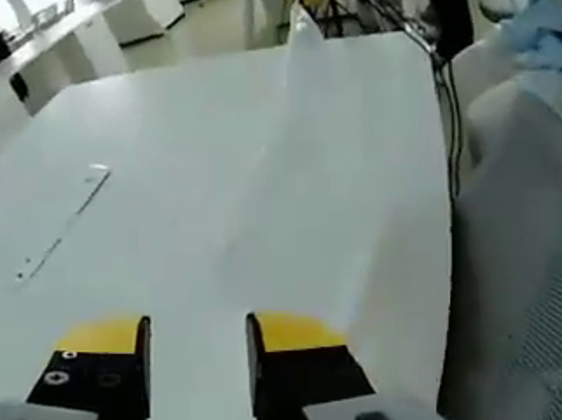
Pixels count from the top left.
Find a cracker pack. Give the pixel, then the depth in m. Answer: This photo doesn't show any cracker pack.
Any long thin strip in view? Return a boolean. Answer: true
